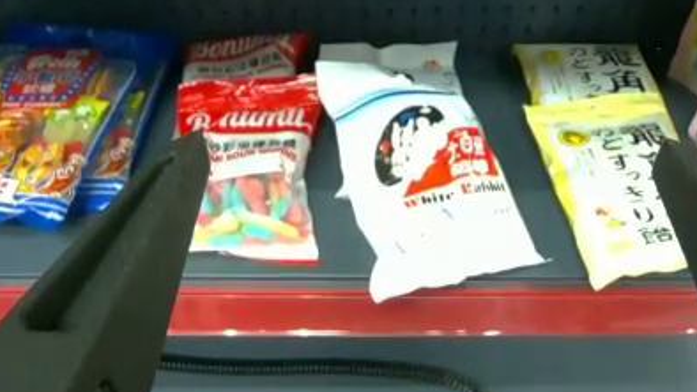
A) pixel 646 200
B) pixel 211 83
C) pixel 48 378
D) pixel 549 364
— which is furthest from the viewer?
pixel 549 364

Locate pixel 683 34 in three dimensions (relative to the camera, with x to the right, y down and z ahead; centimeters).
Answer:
(30.0, -14.5, 49.7)

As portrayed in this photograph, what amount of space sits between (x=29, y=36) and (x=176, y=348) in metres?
0.399

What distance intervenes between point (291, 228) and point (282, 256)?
2.2 cm

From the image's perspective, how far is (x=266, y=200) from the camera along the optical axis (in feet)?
1.402

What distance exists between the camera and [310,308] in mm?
399

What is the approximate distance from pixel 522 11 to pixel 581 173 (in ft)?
0.597

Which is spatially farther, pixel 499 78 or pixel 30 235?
pixel 499 78

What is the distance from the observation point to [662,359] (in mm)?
710

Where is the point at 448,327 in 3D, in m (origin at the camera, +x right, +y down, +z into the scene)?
(0.070, 0.092, 0.404)

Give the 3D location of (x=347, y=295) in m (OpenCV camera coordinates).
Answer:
(0.000, 0.068, 0.396)

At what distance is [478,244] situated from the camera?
1.260ft

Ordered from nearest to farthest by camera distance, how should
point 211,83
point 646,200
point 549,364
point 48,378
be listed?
point 48,378
point 646,200
point 211,83
point 549,364

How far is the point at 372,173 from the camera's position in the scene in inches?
16.65

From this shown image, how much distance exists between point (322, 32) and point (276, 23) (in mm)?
44

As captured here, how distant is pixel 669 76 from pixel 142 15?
19.55 inches

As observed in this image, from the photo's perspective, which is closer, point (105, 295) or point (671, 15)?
point (105, 295)

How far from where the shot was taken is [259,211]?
0.423 meters

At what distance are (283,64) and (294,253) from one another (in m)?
0.190

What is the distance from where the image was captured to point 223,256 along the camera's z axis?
0.413m

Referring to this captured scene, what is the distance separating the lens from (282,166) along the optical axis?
437 mm

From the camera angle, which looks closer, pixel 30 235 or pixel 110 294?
pixel 110 294

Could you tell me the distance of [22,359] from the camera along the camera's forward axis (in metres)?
0.080
